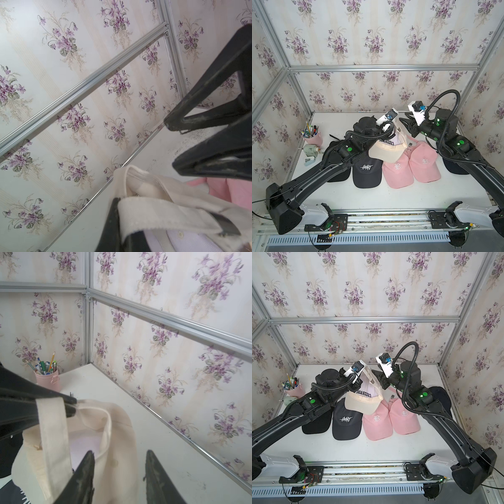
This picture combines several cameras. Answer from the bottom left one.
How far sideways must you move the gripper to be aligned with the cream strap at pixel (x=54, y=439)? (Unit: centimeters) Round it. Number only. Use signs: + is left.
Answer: 4
